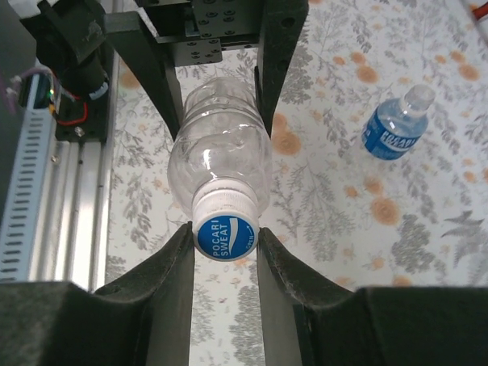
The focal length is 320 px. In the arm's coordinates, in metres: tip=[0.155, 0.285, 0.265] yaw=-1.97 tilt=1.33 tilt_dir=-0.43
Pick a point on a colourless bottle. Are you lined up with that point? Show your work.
Colourless bottle: pixel (218, 157)
Where the gripper would land if lowered vertically: (227, 233)
Offset right in the image ≈ -0.007 m
Offset up in the image ≈ 0.036 m
Image right, in the arm's axes = (cos(yaw), sin(yaw)) = (cos(-1.97), sin(-1.97)) = (-0.389, -0.921)
Image up, in the arm's axes = (-sin(yaw), cos(yaw)) = (0.921, -0.389)
Move = offset right × image right + offset up × image up = -0.007 × (-0.389, -0.921) + 0.036 × (0.921, -0.389) = (0.036, -0.008) m
Target = tip + move = (0.155, 0.285) + (0.036, -0.008) = (0.191, 0.277) m
Distance to move = √(0.036² + (-0.008)²) = 0.037 m
Lined up (within 0.02 m)? 0.037 ≥ 0.02, so no
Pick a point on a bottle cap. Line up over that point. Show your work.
Bottle cap: pixel (226, 234)
Where the gripper would land if lowered vertically: (227, 233)
Offset right in the image ≈ -0.002 m
Offset up in the image ≈ -0.005 m
Image right, in the arm's axes = (cos(yaw), sin(yaw)) = (cos(-1.97), sin(-1.97)) = (-0.389, -0.921)
Image up, in the arm's axes = (-sin(yaw), cos(yaw)) = (0.921, -0.389)
Move = offset right × image right + offset up × image up = -0.002 × (-0.389, -0.921) + (-0.005) × (0.921, -0.389) = (-0.004, 0.004) m
Target = tip + move = (0.155, 0.285) + (-0.004, 0.004) = (0.151, 0.289) m
Distance to move = √((-0.004)² + 0.004²) = 0.006 m
Lined up before moving (within 0.02 m)? 0.006 < 0.02, so yes
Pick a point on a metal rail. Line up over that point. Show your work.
Metal rail: pixel (52, 178)
Where the gripper would land if lowered vertically: (227, 233)
Offset right in the image ≈ -0.217 m
Offset up in the image ≈ 0.158 m
Image right, in the arm's axes = (cos(yaw), sin(yaw)) = (cos(-1.97), sin(-1.97)) = (-0.389, -0.921)
Image up, in the arm's axes = (-sin(yaw), cos(yaw)) = (0.921, -0.389)
Move = offset right × image right + offset up × image up = -0.217 × (-0.389, -0.921) + 0.158 × (0.921, -0.389) = (0.230, 0.138) m
Target = tip + move = (0.155, 0.285) + (0.230, 0.138) = (0.385, 0.423) m
Distance to move = √(0.230² + 0.138²) = 0.268 m
Lined up before moving (within 0.02 m)? 0.268 ≥ 0.02, so no
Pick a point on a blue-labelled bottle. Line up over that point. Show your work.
Blue-labelled bottle: pixel (393, 129)
Where the gripper would land if lowered vertically: (227, 233)
Offset right in the image ≈ 0.200 m
Offset up in the image ≈ 0.177 m
Image right, in the arm's axes = (cos(yaw), sin(yaw)) = (cos(-1.97), sin(-1.97)) = (-0.389, -0.921)
Image up, in the arm's axes = (-sin(yaw), cos(yaw)) = (0.921, -0.389)
Move = offset right × image right + offset up × image up = 0.200 × (-0.389, -0.921) + 0.177 × (0.921, -0.389) = (0.085, -0.253) m
Target = tip + move = (0.155, 0.285) + (0.085, -0.253) = (0.240, 0.032) m
Distance to move = √(0.085² + (-0.253)²) = 0.267 m
Lined up before moving (within 0.02 m)? 0.267 ≥ 0.02, so no
